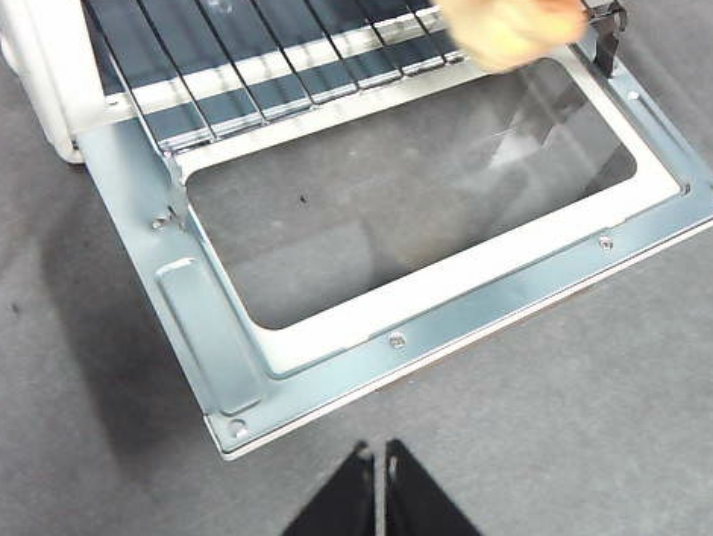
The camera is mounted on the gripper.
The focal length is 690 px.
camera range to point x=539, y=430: 0.328 m
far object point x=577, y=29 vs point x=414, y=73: point x=414, y=73
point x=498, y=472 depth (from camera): 0.316 m
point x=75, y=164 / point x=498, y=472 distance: 0.259 m
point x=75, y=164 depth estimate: 0.359 m
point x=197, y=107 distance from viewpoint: 0.336 m
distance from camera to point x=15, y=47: 0.274 m
